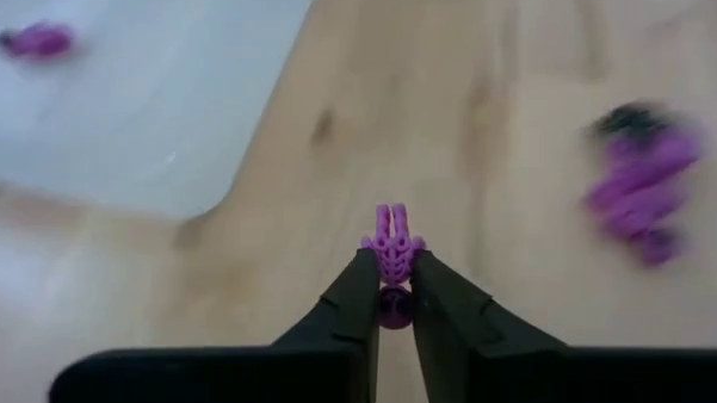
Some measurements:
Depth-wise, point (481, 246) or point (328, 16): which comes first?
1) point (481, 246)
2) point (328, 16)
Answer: 1
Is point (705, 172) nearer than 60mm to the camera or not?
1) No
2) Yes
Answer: 1
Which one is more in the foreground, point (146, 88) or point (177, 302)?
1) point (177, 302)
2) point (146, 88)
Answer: 1
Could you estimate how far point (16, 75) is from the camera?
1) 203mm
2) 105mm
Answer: 1
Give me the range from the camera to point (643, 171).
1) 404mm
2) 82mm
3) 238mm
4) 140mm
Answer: 4
